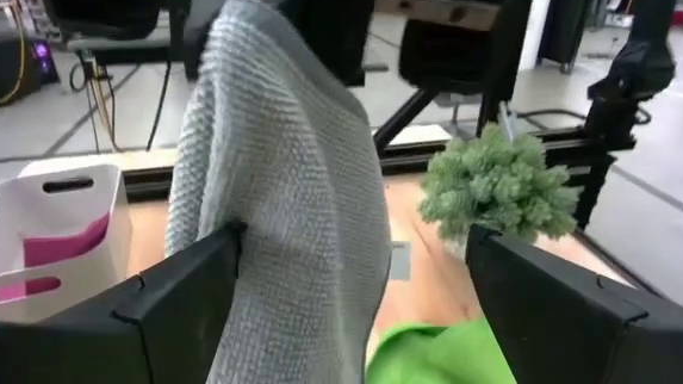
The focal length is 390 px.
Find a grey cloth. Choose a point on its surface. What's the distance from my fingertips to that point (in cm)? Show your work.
Where the fingertips would meet: pixel (356, 240), depth ≈ 11.0 cm
Grey cloth: pixel (278, 169), depth ≈ 9.7 cm
Forward = object depth - fingertip depth = 9.7 - 11.0 = -1.3 cm
Right of the fingertips ≈ -2.1 cm
Down from the fingertips ≈ -2.0 cm
Distance = sqrt(forward^2 + right^2 + down^2) = sqrt((-1.3)^2 + (-2.1)^2 + (-2.0)^2) = 3.2 cm
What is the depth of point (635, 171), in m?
2.257
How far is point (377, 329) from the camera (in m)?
0.355
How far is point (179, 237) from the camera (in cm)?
10.0
